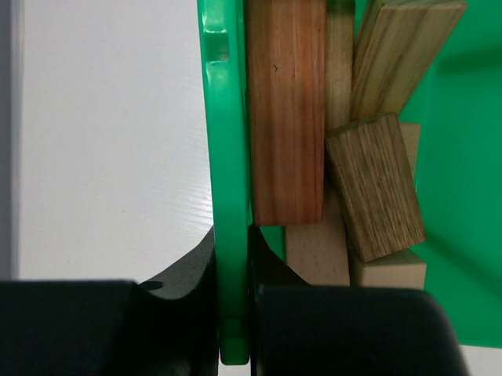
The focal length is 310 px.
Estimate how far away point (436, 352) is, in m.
0.031
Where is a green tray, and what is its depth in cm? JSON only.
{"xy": [456, 101], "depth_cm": 15.5}
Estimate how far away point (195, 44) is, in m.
0.181
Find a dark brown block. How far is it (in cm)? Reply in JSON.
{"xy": [370, 164], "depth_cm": 12.6}
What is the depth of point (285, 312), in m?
0.033
